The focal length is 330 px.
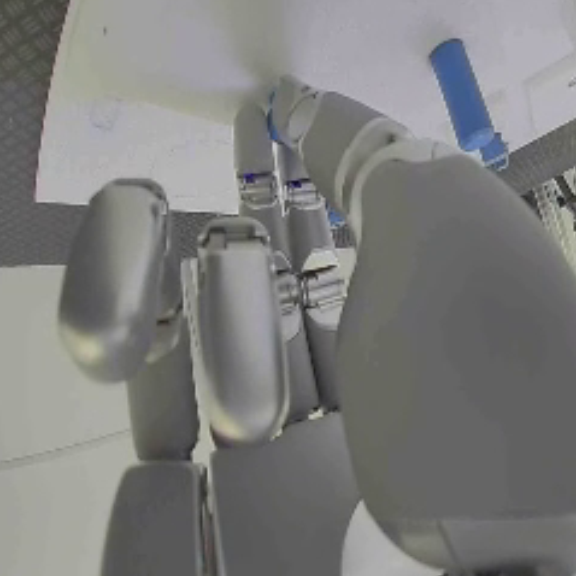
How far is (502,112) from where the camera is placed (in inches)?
7.22

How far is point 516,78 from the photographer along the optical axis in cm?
14.6

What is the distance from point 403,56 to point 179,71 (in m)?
0.100

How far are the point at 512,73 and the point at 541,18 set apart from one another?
0.139ft

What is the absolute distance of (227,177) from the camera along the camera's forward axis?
204 mm

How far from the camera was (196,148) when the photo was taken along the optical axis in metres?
0.168

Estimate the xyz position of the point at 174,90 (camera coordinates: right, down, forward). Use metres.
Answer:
(-0.051, -0.063, 0.125)

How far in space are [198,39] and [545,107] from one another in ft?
0.842

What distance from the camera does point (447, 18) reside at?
105 mm

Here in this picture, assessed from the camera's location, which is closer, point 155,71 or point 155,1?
point 155,1

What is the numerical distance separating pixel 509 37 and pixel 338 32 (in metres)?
0.094

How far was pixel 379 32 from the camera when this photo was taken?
0.111m

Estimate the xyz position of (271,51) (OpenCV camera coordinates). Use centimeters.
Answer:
(-1.0, -7.3, 11.5)

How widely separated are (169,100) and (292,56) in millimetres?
56

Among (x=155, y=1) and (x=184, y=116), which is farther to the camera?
(x=184, y=116)

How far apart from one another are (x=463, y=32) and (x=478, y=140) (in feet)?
0.163

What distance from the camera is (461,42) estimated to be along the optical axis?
0.357ft

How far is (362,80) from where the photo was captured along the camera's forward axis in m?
0.138

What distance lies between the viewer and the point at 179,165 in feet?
0.589

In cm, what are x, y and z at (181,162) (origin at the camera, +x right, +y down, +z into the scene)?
(-6.2, -5.4, 17.8)
